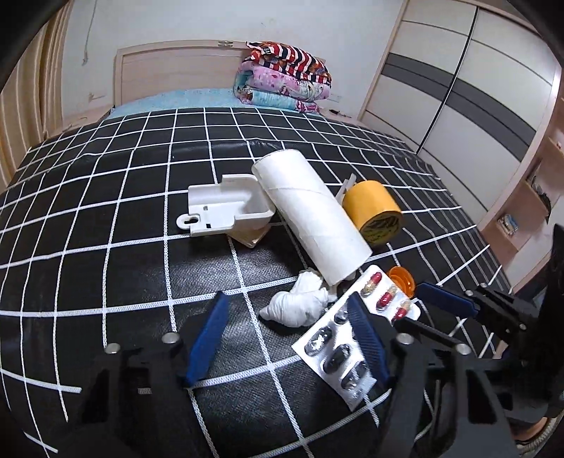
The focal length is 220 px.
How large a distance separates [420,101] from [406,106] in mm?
170

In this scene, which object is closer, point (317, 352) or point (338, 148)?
point (317, 352)

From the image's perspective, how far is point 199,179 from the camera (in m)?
0.190

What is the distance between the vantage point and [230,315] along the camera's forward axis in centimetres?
12.1

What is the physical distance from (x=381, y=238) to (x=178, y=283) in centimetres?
16.9

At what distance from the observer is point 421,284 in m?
0.148

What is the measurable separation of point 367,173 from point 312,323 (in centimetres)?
24.7

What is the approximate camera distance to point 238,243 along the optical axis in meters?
0.155

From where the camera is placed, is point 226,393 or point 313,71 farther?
point 313,71

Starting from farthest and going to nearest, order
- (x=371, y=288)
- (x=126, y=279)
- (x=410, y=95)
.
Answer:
(x=410, y=95) > (x=371, y=288) > (x=126, y=279)

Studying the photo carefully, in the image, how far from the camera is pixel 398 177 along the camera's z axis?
0.319m

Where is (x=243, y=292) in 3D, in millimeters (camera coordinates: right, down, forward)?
(-28, 33, 132)

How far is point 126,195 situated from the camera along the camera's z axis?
15.3 centimetres

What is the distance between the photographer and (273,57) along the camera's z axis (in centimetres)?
102.6

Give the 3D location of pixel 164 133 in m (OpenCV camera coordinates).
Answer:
(-0.168, -0.146, 0.232)

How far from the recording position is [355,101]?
188.8 cm

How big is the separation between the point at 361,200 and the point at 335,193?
0.066m

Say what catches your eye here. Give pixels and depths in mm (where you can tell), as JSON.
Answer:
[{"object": "pill blister pack", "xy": [350, 339]}, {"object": "wardrobe", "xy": [476, 88]}, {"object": "black checked bed cover", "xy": [106, 218], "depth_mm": 132}, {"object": "white paper roll", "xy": [310, 218], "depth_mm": 135}, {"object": "white plastic holder", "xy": [226, 208], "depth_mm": 166}, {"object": "orange cap", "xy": [402, 278], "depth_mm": 163}]
